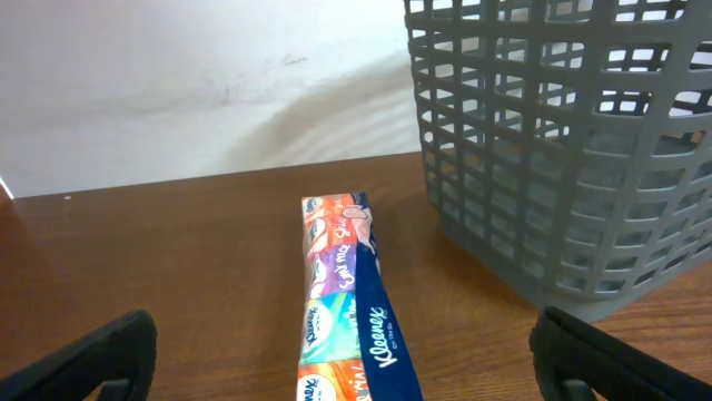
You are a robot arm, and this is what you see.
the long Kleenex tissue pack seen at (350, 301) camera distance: 10 in
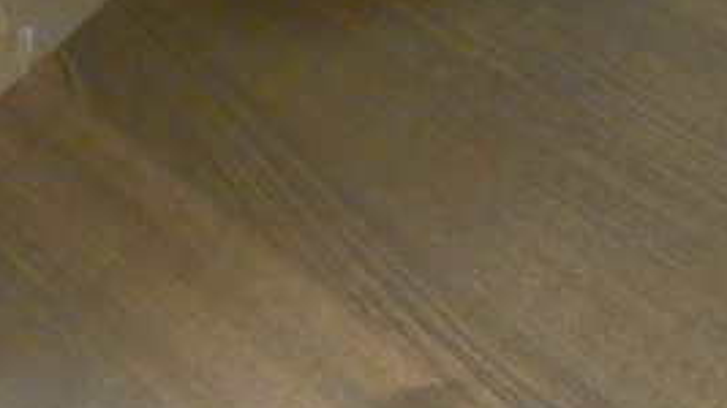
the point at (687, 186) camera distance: 19 in
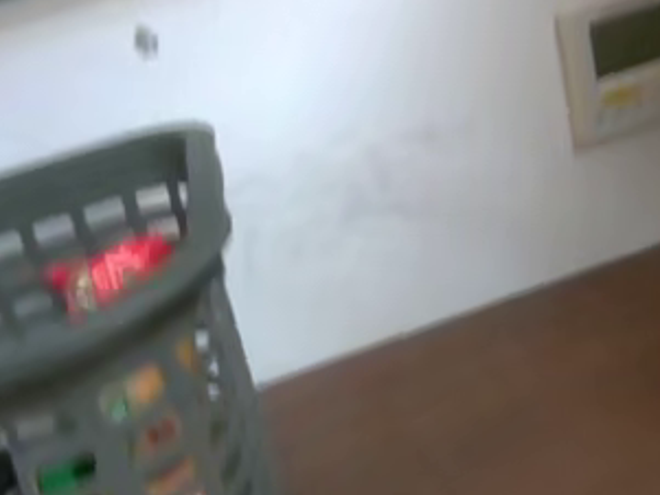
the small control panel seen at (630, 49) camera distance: 25 in
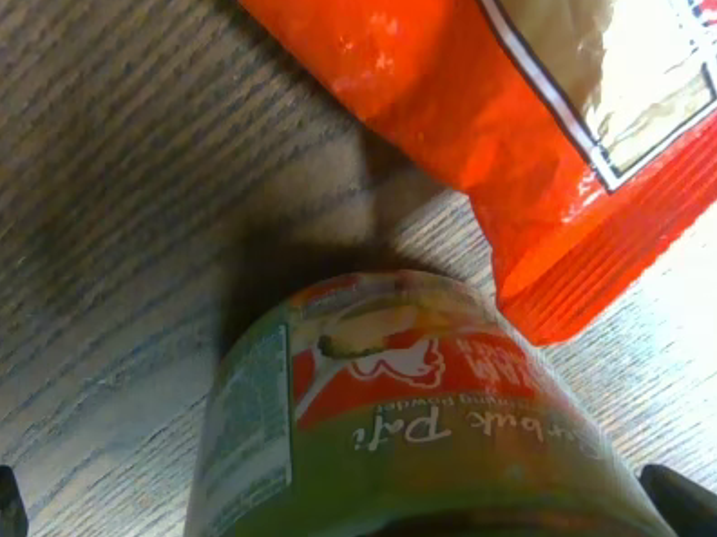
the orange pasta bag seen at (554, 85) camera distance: 3 in
